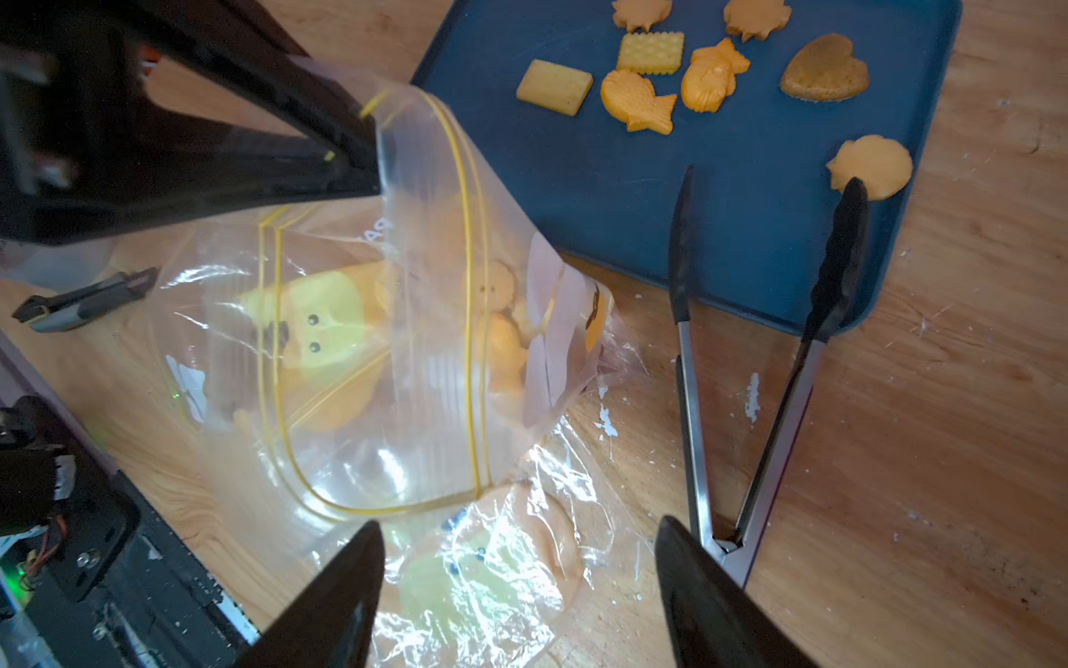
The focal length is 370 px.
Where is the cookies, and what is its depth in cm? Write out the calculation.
Position in the image: (638, 101)
Endpoints: (601, 87), (671, 120)
Span in pixels = √((671 − 601)² + (120 − 87)²) = 77 px
Real span ≈ 5.8 cm
Distance = focal length × real span / span in pixels = 370 × 5.8 / 77 = 27.9 cm
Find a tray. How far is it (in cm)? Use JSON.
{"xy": [751, 231], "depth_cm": 25.4}
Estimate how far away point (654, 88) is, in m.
0.29
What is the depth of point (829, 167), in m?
0.24
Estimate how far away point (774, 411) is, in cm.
22.9
